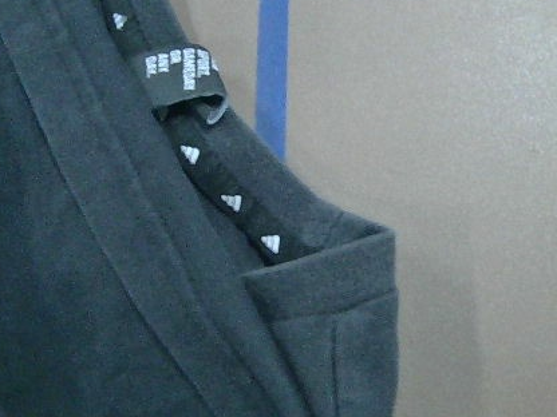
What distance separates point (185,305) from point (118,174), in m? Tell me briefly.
The direct distance between point (185,305) and point (118,174) works out to 0.044 m.
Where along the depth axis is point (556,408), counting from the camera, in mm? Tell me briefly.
Seen from the camera, point (556,408) lies at a depth of 163 mm.
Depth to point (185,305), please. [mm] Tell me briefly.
The distance between the lens and point (185,305) is 167 mm.
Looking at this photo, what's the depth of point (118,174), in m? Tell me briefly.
The z-distance from the camera to point (118,174) is 0.180 m.
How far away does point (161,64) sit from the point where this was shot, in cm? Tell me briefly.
The depth of point (161,64) is 19.2 cm.
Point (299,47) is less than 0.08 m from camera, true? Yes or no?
no
